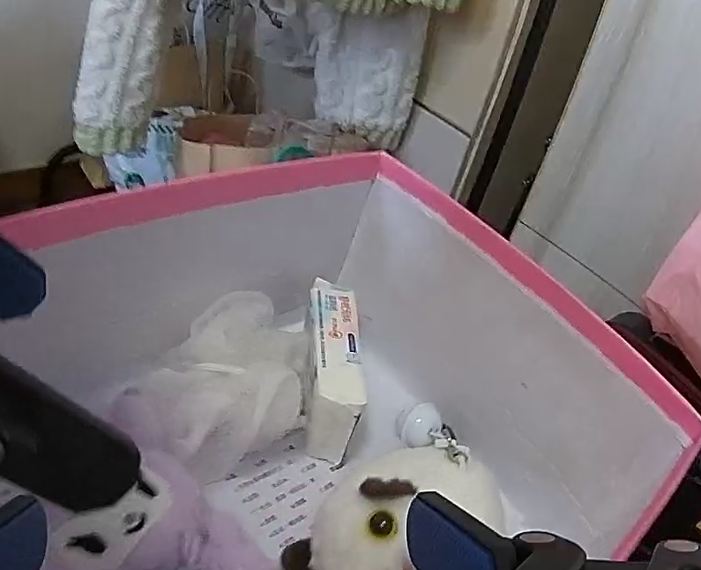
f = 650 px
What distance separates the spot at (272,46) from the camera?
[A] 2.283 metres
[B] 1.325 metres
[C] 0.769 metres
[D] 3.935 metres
B
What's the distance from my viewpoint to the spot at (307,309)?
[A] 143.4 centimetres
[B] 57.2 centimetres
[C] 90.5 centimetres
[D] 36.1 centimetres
D
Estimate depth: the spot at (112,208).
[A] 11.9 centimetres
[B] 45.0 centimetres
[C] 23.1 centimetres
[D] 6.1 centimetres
C
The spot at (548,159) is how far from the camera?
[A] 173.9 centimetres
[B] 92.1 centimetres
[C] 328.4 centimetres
B
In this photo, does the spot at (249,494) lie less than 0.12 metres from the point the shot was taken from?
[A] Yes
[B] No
B
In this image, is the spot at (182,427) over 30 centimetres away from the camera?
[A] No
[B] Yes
A
